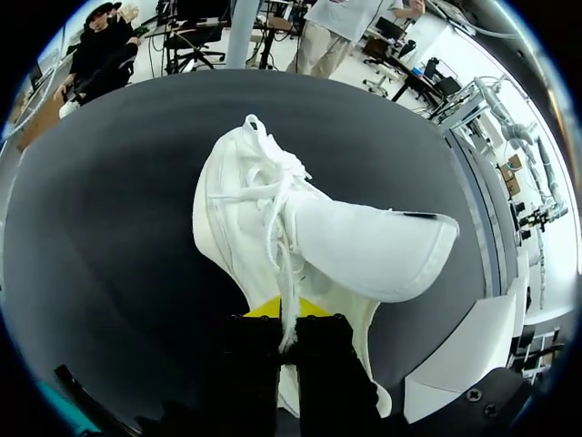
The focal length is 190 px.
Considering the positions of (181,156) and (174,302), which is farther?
(181,156)

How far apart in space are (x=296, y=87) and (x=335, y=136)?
0.506 feet

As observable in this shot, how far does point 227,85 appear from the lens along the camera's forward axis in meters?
0.293

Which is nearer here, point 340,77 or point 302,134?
point 302,134

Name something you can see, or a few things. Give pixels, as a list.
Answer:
- tongue (373,256)

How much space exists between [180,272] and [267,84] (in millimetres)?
377

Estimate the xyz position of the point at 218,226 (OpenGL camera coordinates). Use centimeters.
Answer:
(-6.2, -0.3, -16.1)

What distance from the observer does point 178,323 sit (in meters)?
0.163

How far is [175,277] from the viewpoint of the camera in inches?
7.04

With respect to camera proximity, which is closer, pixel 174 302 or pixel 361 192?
pixel 174 302

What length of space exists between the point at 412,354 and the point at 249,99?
0.535 meters

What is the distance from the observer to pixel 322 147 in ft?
0.966

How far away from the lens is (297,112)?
31.0 cm

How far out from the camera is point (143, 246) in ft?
0.578

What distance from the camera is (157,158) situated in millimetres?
212

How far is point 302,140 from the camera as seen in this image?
28.7 cm

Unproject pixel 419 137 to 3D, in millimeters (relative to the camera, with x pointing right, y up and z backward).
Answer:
(398, 260, -444)

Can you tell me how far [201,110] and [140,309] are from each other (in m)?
0.305
